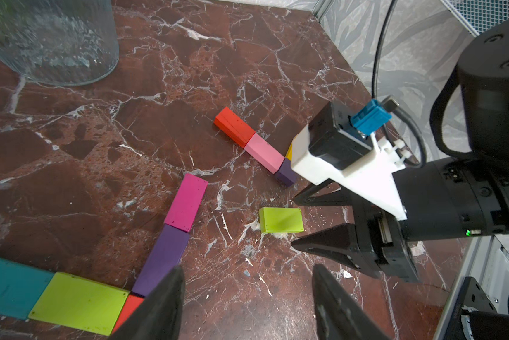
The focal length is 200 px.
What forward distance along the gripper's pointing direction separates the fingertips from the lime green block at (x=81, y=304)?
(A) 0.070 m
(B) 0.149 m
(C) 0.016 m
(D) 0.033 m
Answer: D
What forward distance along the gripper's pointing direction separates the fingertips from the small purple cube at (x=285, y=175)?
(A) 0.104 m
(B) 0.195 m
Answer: B
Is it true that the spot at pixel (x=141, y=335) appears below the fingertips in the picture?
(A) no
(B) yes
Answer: B
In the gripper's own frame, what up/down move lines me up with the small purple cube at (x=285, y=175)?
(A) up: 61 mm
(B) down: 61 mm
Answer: B
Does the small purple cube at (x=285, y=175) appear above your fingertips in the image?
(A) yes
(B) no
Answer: A
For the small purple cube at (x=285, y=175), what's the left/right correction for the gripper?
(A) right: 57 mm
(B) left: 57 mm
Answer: A
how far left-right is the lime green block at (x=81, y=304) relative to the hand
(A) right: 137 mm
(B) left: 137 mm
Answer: B
